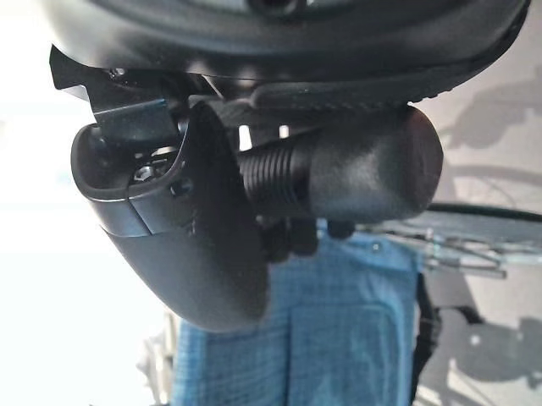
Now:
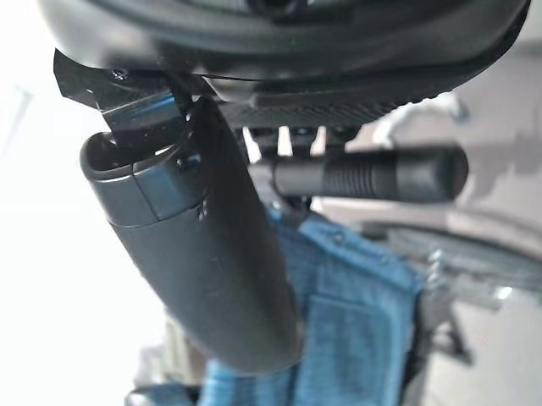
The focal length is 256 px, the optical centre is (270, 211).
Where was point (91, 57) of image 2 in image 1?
on the gripper
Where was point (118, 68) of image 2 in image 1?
on the gripper
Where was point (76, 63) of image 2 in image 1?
on the gripper
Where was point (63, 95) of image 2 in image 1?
on the gripper
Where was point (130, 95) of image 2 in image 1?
on the gripper
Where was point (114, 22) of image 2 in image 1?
on the gripper
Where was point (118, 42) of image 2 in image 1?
on the gripper
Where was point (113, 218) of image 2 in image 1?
on the gripper
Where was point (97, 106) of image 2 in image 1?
on the gripper
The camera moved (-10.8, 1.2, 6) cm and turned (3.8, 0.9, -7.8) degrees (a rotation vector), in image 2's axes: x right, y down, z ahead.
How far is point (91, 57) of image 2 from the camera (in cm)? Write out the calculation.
In image 1: it moves with the camera, so can't triangulate
Estimated depth ≈ 5.2 cm
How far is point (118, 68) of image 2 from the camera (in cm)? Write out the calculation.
In image 1: it moves with the camera, so can't triangulate
Estimated depth ≈ 5.4 cm
